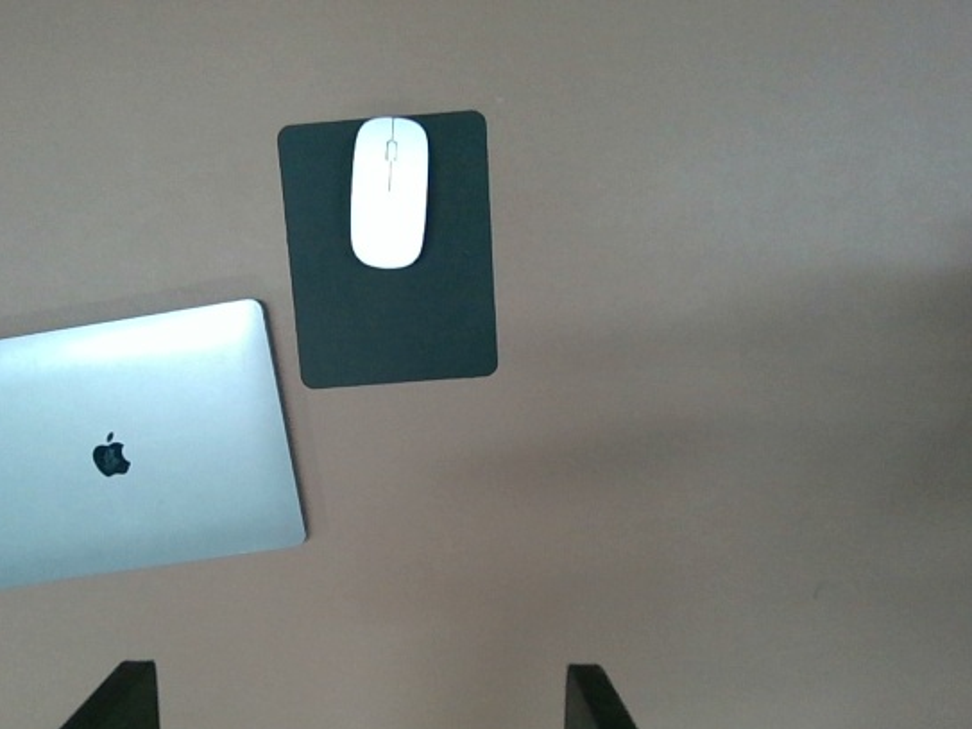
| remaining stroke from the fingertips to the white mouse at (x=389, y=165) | 15.0 in |
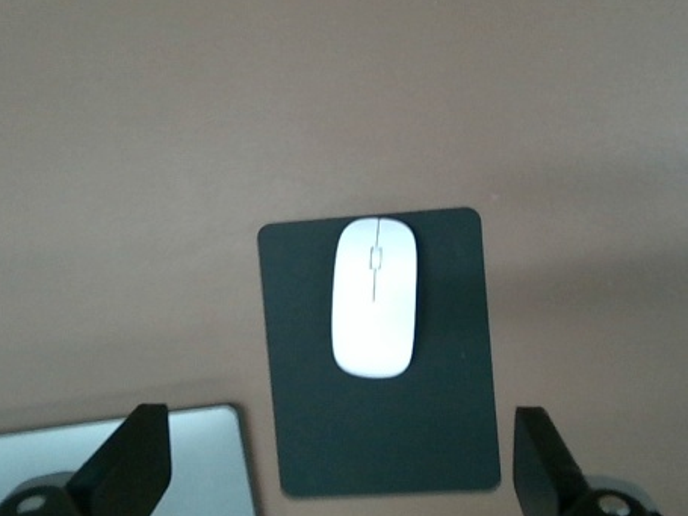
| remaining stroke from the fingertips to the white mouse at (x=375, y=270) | 9.2 in |
